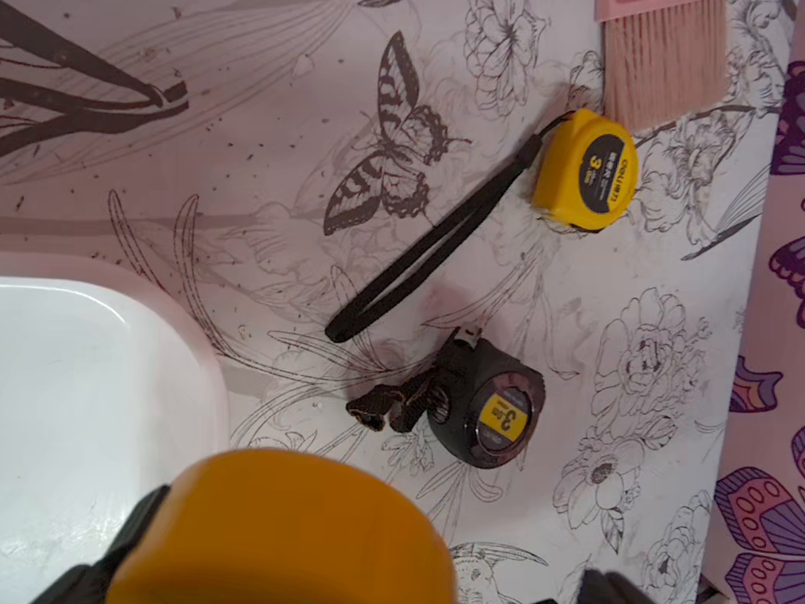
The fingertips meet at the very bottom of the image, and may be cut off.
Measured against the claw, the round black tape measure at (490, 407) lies right.
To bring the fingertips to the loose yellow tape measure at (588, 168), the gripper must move 12.4 cm right, 2.2 cm up and 21.3 cm forward.
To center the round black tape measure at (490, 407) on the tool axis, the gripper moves 6.8 cm right and 7.4 cm down.
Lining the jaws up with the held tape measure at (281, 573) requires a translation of 1.0 cm left and 2.4 cm up.
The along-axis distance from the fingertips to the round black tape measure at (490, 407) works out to 14.8 cm.
